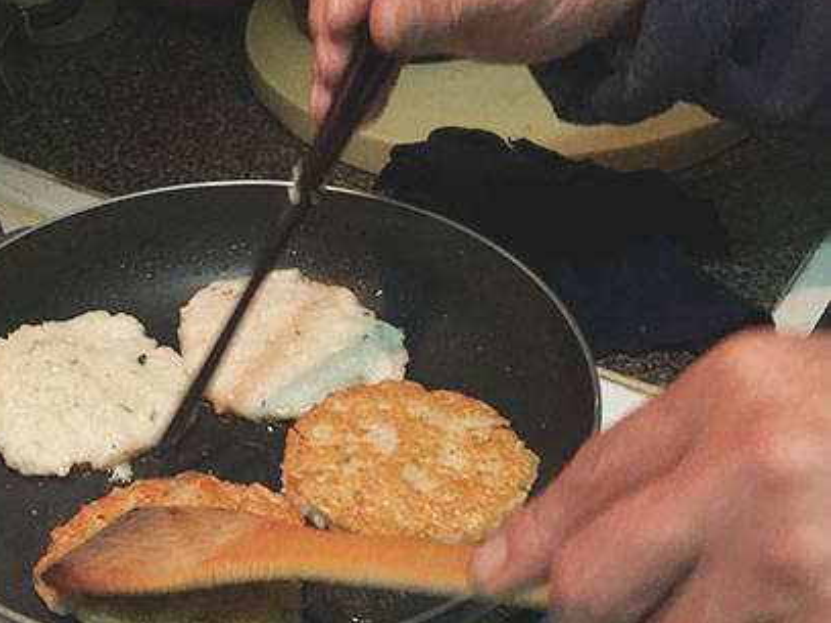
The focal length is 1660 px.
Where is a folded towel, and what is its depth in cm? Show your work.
Location: (584, 237)
Edge pixels: (397, 148), (768, 323)
Size in the image = √((768 − 397)² + (323 − 148)²) = 410 px
Physical size ≈ 18.7 cm
Distance = focal length × physical size / size in the image = 1660 × 18.7 / 410 = 75.7 cm
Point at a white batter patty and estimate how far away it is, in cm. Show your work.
Location: (288, 346)
Edge pixels: (180, 342), (405, 348)
Size in the image = √((405 − 180)² + (348 − 342)²) = 225 px
Physical size ≈ 9.4 cm
Distance = focal length × physical size / size in the image = 1660 × 9.4 / 225 = 69.4 cm
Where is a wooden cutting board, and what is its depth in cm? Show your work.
Location: (464, 103)
Edge pixels: (248, 58), (738, 139)
Size in the image = √((738 − 248)² + (139 − 58)²) = 497 px
Physical size ≈ 25.2 cm
Distance = focal length × physical size / size in the image = 1660 × 25.2 / 497 = 84.2 cm
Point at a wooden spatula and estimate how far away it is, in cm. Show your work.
Location: (260, 556)
Edge pixels: (52, 564), (546, 589)
Size in the image = √((546 − 52)² + (589 − 564)²) = 495 px
Physical size ≈ 16.0 cm
Distance = focal length × physical size / size in the image = 1660 × 16.0 / 495 = 53.7 cm
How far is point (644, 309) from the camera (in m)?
0.720
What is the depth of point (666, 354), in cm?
71.7
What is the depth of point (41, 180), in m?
0.808
